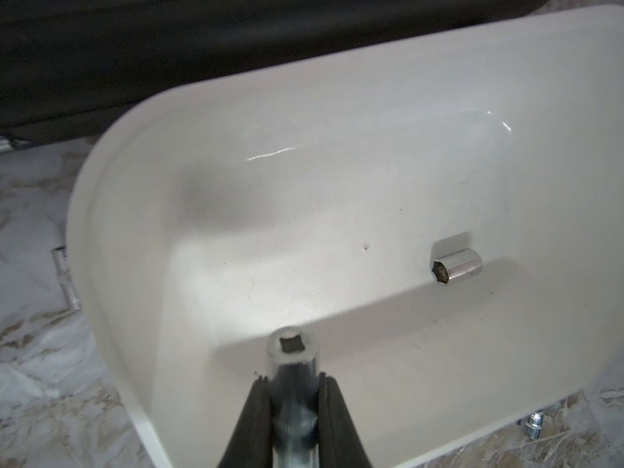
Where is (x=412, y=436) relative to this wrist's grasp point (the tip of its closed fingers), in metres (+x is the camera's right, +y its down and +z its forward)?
(0.057, 0.042, 0.040)

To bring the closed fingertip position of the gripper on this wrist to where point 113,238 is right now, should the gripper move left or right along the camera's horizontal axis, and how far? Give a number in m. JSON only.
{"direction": "left", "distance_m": 0.061}

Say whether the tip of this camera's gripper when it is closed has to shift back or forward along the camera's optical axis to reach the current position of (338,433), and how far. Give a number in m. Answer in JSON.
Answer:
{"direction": "back", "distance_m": 0.034}

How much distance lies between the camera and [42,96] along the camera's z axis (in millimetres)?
72

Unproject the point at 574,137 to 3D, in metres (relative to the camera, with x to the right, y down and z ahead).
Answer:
(0.138, -0.048, 0.151)

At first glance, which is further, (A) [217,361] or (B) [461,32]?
(A) [217,361]

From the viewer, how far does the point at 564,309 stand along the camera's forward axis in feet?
0.556

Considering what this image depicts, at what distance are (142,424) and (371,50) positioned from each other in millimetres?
141

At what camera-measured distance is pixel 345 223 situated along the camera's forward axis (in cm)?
16.2

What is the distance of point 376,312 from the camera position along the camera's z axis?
0.588 ft

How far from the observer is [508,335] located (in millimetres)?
178

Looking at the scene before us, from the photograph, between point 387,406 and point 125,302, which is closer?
point 125,302

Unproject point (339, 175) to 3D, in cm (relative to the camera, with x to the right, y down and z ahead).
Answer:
(1.5, -3.1, 15.5)

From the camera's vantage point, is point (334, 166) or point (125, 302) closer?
point (125, 302)

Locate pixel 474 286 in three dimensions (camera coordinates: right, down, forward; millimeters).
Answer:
(116, 36, 197)

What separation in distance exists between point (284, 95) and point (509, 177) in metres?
0.171

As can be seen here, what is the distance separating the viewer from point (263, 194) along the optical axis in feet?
0.475

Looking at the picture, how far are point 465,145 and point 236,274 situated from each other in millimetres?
159

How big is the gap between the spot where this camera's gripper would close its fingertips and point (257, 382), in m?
0.021

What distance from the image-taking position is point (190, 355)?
131mm

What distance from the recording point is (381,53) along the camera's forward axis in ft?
0.284

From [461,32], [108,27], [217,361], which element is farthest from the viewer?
[217,361]

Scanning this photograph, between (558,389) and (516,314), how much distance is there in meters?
0.050

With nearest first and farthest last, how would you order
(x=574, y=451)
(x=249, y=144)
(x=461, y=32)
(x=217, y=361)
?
1. (x=461, y=32)
2. (x=249, y=144)
3. (x=217, y=361)
4. (x=574, y=451)

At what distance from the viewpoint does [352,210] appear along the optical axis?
161 mm

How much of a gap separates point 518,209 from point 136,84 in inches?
8.82

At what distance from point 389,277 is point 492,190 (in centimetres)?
8.8
